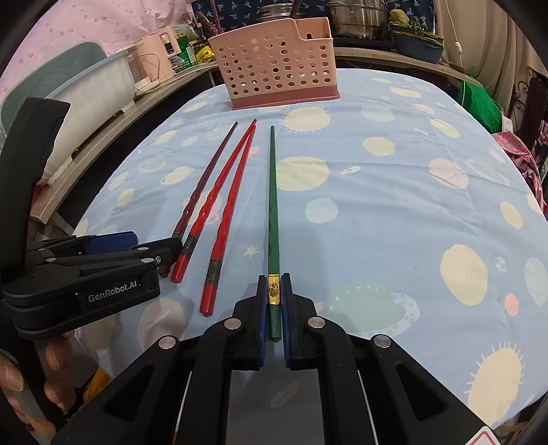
- the basket seen at (x=277, y=65) vs the green chopstick seen at (x=273, y=205) nearer: the green chopstick
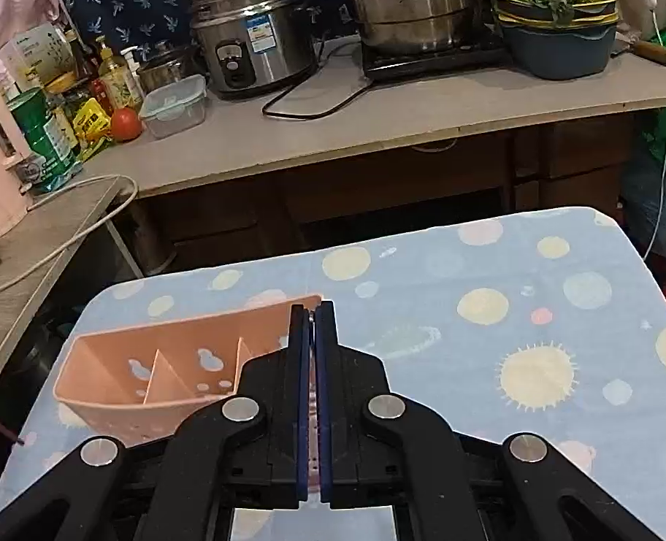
- pixel (x=15, y=323) vs the pink perforated holder seen at (x=171, y=366) nearer: the pink perforated holder seen at (x=171, y=366)
